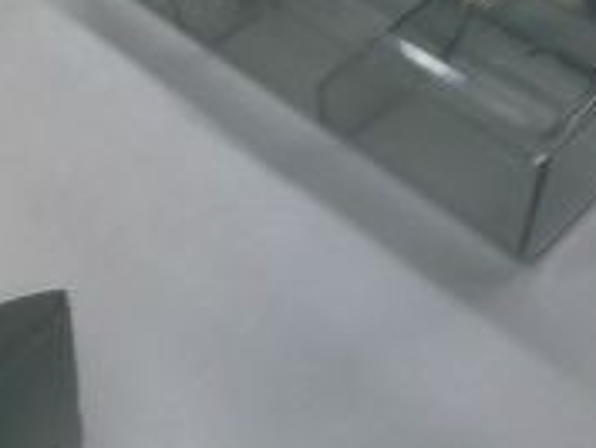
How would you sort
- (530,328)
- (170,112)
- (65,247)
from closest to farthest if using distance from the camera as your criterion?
(530,328), (65,247), (170,112)

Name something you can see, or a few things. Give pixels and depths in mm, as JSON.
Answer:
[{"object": "box", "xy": [429, 28], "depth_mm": 223}]

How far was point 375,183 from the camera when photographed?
0.627 ft

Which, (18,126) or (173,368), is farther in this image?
(18,126)

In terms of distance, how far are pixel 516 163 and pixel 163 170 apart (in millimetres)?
102

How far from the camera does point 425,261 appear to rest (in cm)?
17.5

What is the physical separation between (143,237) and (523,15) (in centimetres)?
11.9

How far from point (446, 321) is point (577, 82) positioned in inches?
3.22

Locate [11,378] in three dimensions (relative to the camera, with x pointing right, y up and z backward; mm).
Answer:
(-30, -17, -78)

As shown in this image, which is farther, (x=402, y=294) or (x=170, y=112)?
(x=170, y=112)

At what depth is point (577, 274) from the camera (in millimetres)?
168

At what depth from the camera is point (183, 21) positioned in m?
0.221

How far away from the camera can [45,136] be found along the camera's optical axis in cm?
21.6

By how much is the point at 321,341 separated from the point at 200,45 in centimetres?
11.1

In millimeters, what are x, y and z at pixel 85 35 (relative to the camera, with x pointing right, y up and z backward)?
(-67, 60, -242)

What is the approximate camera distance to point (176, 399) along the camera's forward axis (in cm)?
16.1

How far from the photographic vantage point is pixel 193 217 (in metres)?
0.192

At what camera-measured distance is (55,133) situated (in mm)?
216
